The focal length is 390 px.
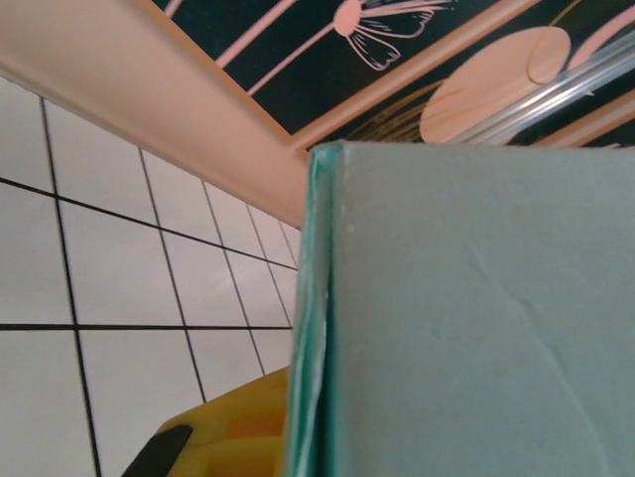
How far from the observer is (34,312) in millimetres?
227

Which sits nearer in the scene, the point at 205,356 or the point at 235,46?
the point at 205,356

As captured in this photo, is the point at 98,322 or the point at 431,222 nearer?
the point at 431,222

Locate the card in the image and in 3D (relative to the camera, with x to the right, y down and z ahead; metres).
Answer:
[476,318], at (0.026, 0.013, 0.064)

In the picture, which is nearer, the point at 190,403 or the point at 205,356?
the point at 190,403

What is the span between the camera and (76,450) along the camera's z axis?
0.693 feet

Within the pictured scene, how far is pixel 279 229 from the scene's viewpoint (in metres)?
0.655

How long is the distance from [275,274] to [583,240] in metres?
0.494

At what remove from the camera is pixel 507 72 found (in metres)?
0.600

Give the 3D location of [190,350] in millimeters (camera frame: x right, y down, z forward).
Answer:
(-105, 92, 328)

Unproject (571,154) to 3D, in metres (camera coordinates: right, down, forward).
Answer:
(0.058, -0.019, 0.088)

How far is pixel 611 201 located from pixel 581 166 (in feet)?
0.033

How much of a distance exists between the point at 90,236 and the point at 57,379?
0.366 feet

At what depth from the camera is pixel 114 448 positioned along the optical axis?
0.230 meters

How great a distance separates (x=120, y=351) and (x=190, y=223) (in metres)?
0.183

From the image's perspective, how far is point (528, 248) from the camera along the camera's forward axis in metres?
0.072

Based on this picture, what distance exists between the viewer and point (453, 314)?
0.064 meters

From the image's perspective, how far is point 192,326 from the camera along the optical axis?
0.345 meters
